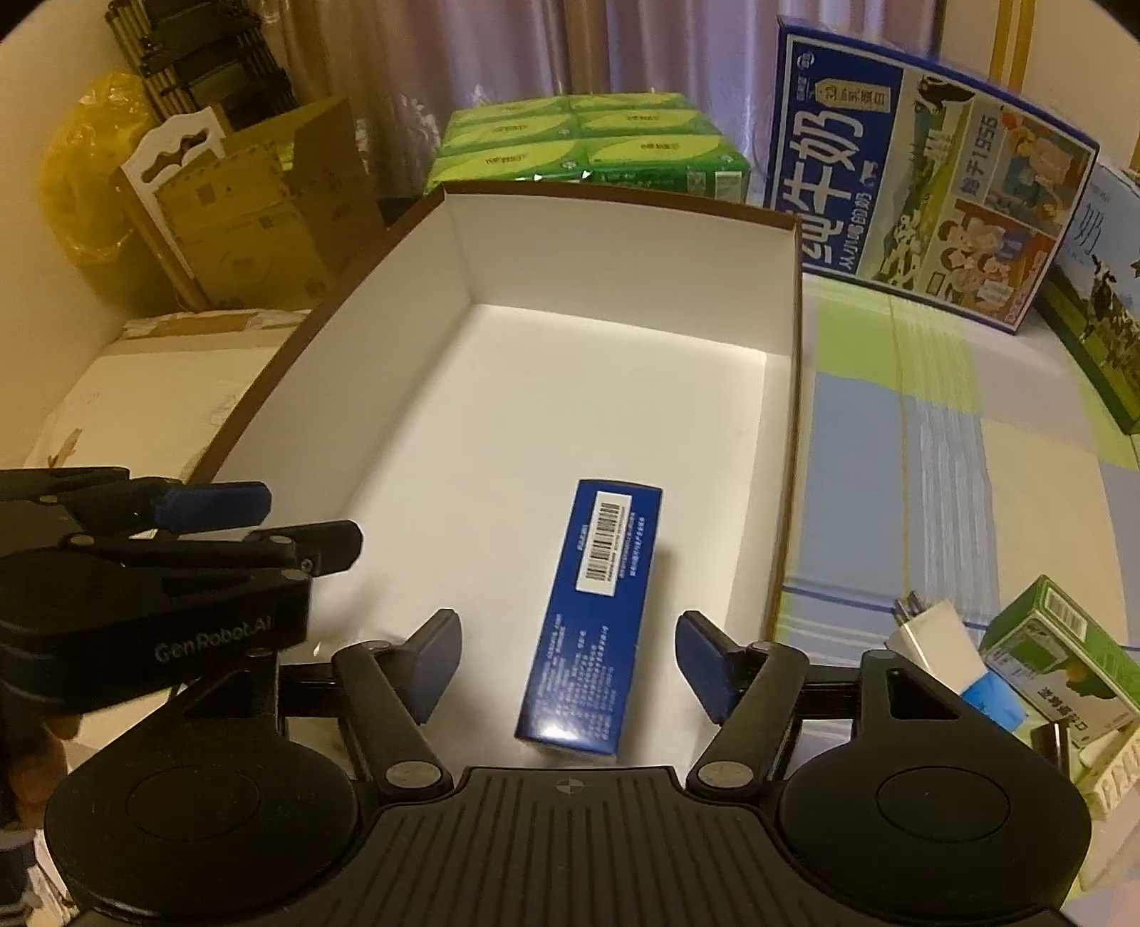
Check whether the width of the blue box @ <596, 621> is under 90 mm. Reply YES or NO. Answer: YES
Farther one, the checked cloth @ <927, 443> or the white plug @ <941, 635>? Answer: the checked cloth
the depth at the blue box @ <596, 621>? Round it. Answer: approximately 20 cm
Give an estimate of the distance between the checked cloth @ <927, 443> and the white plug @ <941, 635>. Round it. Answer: approximately 15 cm
